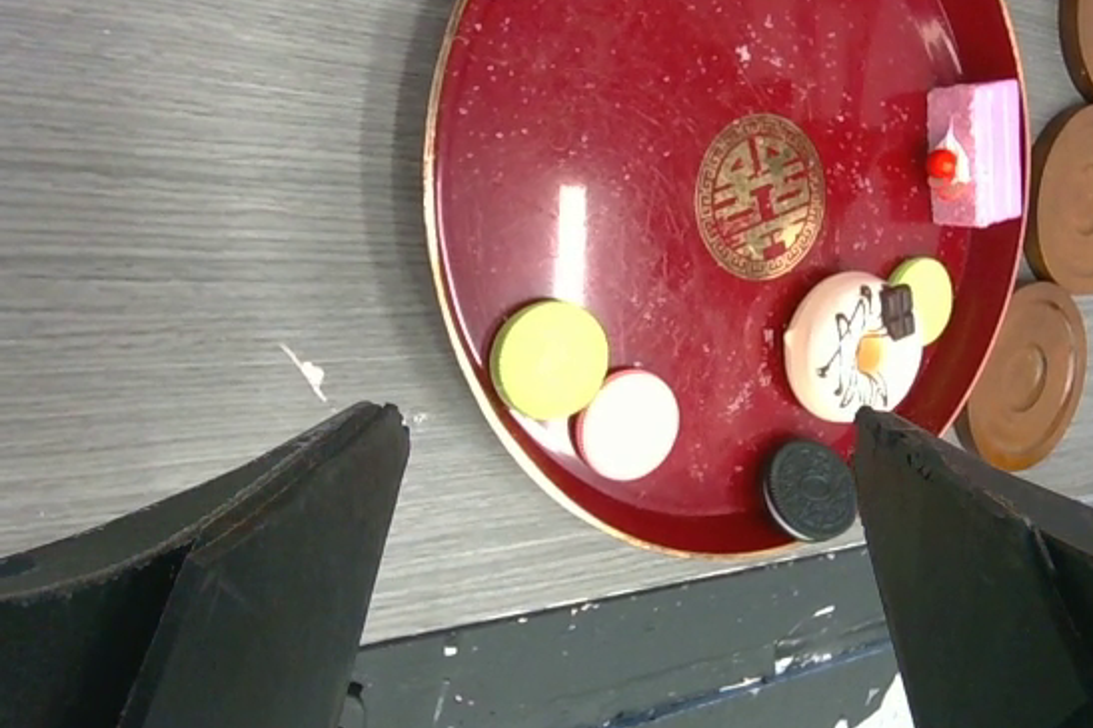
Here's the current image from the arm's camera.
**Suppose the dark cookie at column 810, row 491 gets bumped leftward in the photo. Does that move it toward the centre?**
Yes

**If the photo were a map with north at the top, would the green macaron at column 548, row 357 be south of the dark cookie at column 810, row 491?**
No

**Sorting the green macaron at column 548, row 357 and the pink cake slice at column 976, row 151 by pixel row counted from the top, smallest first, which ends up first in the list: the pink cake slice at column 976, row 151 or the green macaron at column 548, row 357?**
The pink cake slice

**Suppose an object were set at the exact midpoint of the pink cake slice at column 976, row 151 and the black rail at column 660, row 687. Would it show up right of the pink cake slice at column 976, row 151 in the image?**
No

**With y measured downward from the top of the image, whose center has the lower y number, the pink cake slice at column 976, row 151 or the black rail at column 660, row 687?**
The pink cake slice

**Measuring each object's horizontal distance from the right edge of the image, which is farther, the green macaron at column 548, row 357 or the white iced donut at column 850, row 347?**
The green macaron

